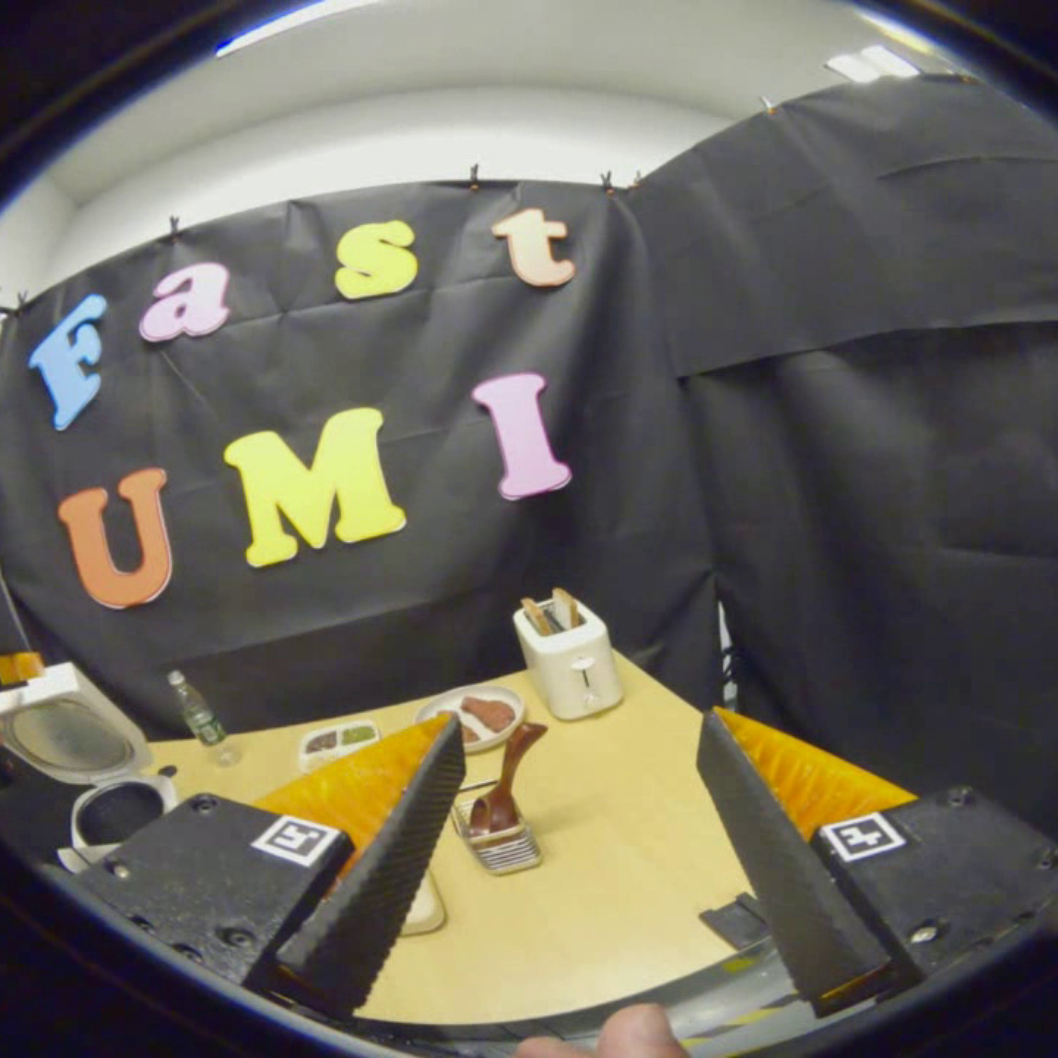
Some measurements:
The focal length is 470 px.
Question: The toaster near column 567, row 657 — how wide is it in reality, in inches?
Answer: roughly 5.4 inches

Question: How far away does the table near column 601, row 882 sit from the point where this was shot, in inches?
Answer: roughly 14.9 inches

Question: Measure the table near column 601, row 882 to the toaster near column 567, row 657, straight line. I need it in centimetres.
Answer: roughly 38.5 centimetres

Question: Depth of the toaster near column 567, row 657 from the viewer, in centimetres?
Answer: roughly 69.4 centimetres

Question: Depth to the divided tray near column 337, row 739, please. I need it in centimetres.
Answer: roughly 71.4 centimetres

